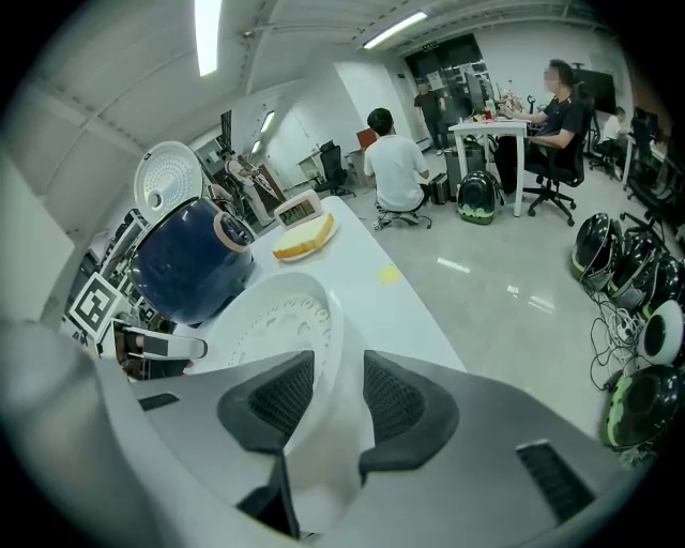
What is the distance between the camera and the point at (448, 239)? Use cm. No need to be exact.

113

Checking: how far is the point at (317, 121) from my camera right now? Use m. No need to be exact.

2.84

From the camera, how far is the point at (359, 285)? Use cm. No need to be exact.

19

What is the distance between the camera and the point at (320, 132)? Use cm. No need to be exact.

303

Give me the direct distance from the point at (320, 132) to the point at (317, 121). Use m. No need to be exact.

0.26

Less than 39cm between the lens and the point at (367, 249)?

Yes

